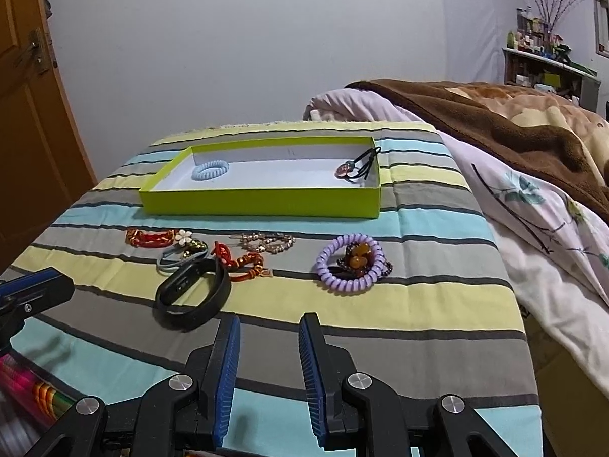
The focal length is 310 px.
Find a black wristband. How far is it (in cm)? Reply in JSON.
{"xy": [186, 319], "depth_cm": 22.1}
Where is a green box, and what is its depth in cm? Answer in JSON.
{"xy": [273, 160], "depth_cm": 44.2}
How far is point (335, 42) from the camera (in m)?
1.30
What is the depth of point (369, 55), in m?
1.37
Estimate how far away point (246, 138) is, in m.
0.55
